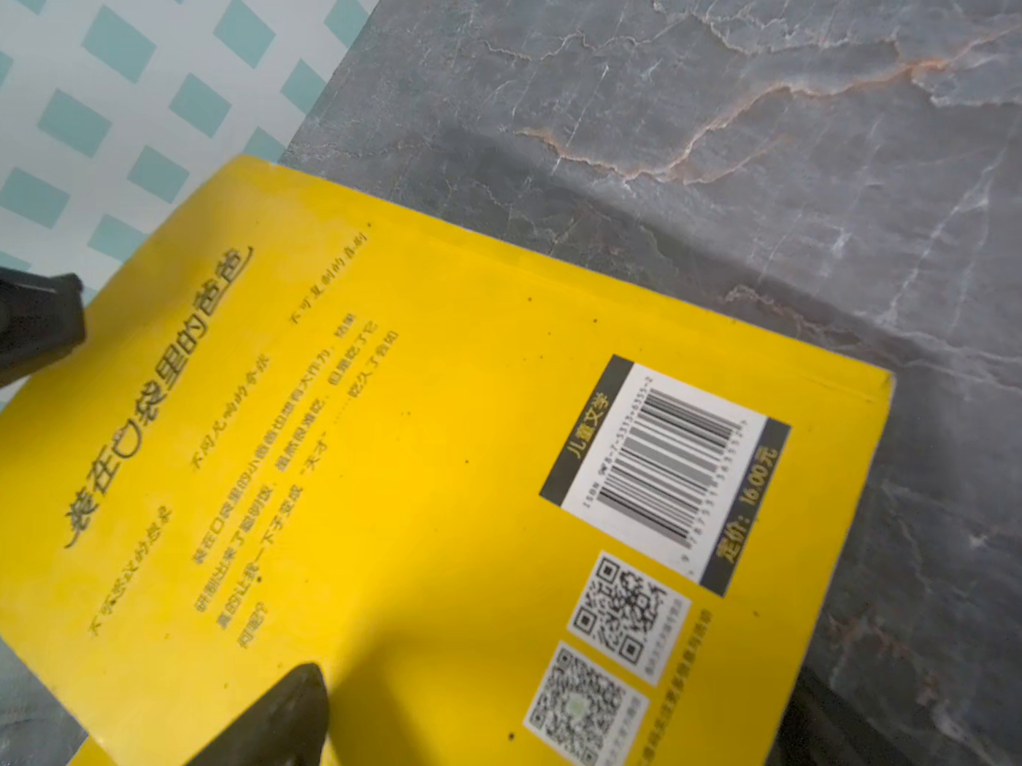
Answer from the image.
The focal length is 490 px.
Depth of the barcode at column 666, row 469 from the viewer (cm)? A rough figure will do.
About 10 cm.

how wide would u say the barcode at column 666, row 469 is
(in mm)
About 19 mm.

